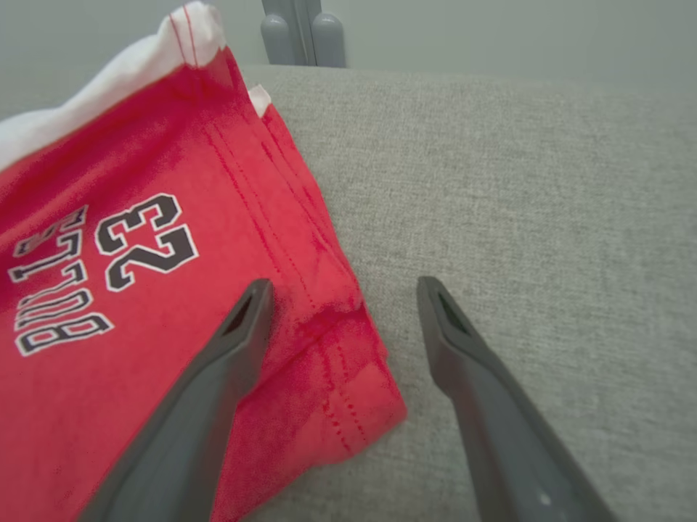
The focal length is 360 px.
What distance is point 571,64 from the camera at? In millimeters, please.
~430 mm.
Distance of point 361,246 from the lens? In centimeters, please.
~12.8 cm.
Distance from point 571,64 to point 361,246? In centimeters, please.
~46.0 cm.
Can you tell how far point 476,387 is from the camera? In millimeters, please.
~72 mm.
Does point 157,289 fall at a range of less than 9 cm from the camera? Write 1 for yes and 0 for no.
0
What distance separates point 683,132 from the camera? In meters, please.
~0.155 m.
